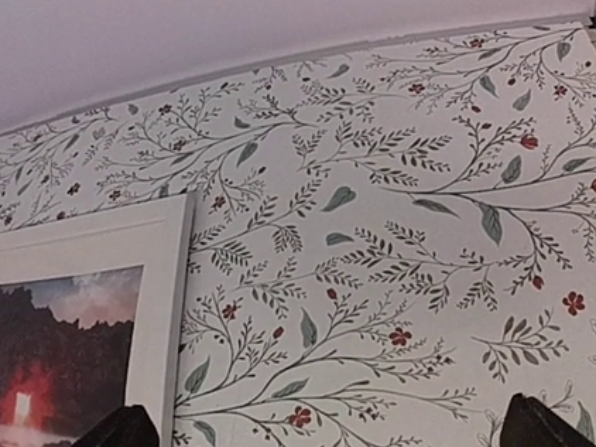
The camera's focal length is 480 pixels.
Depth to the point at 322,207, please.
Answer: 0.411 metres
The point at 271,221 and the point at 43,70: which of them is farther from the lens?
Answer: the point at 43,70
How far is the point at 559,34 from where the picture was taken?
Answer: 0.432 metres
The point at 571,415 closer than 0.1 metres to the lens?
Answer: no
